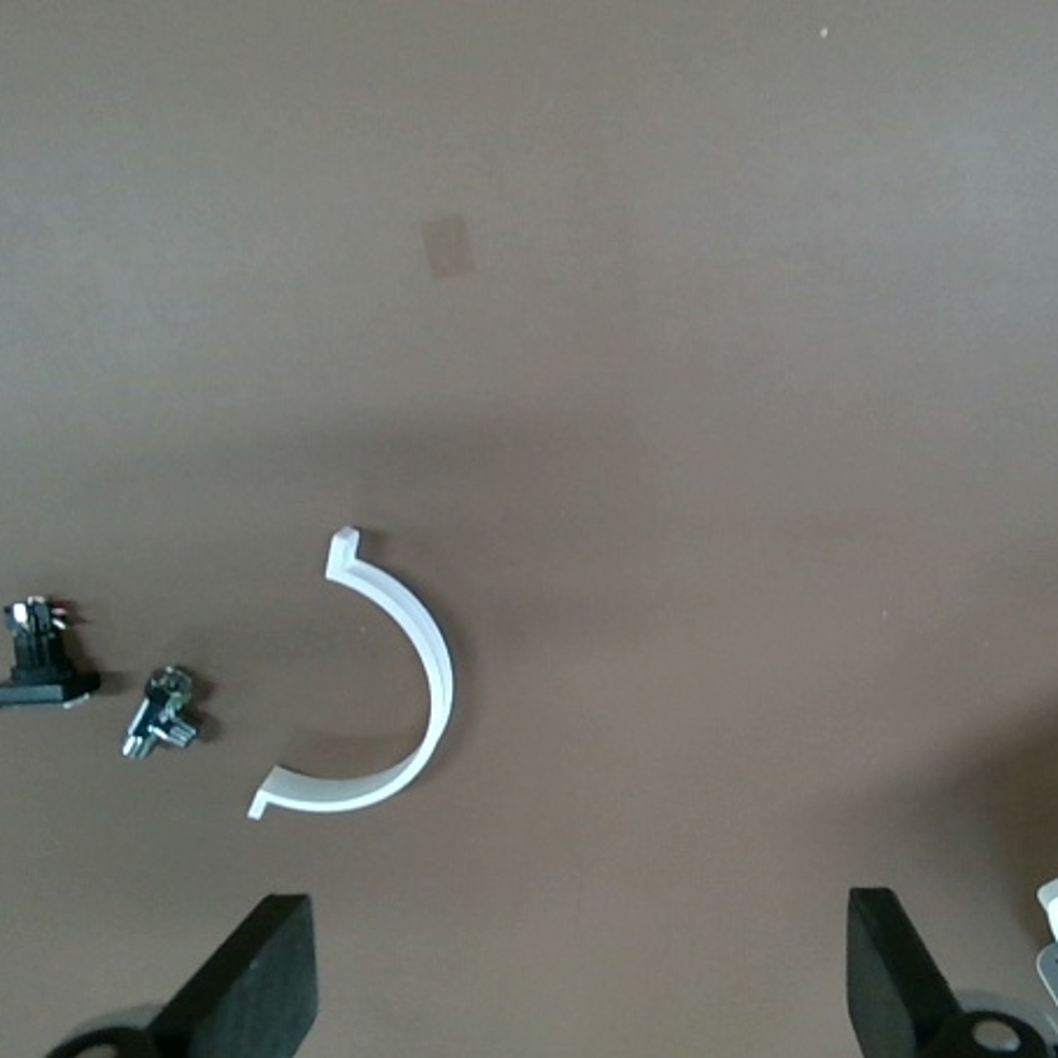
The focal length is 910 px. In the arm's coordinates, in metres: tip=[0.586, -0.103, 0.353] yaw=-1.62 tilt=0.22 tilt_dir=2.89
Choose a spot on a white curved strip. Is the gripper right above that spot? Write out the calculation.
White curved strip: at (292, 791)
Where the gripper would land: (651, 492)
Error right in the picture ≈ -0.223 m
Error up in the picture ≈ -0.180 m
Picture right, in the arm's axes = (cos(yaw), sin(yaw)) = (cos(-1.62), sin(-1.62)) = (-0.049, -0.999)
Picture up, in the arm's axes = (-sin(yaw), cos(yaw)) = (0.999, -0.049)
Move = error right * picture right + error up * picture up = -0.223 * (-0.049, -0.999) + (-0.180) * (0.999, -0.049) = (-0.169, 0.232) m
New position = tip + move = (0.586, -0.103) + (-0.169, 0.232) = (0.417, 0.129) m
Distance to move = sqrt((-0.169)^2 + 0.232^2) = 0.287 m
Lined up (within 0.02 m)? 0.287 >= 0.02, so no
